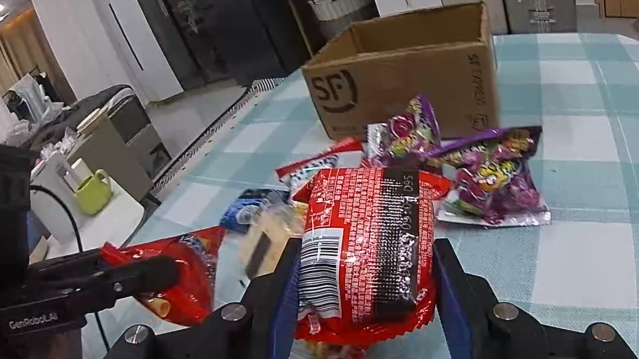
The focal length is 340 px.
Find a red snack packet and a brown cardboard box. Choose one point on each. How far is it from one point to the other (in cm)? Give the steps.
Red snack packet: at (366, 252), depth ≈ 10.7 cm
Brown cardboard box: at (366, 76), depth ≈ 39.1 cm
Gap in the image plane ≈ 13.3 cm
Depth gap = 39.1 - 10.7 = 28.4 cm
Total distance = √(gap in the image plane² + depth gap²) = √(13.3² + 28.4²) = 31.4 cm
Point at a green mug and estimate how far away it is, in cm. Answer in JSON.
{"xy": [92, 196], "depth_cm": 85.5}
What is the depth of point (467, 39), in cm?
47.0
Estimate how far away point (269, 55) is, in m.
2.459
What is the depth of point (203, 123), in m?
2.465
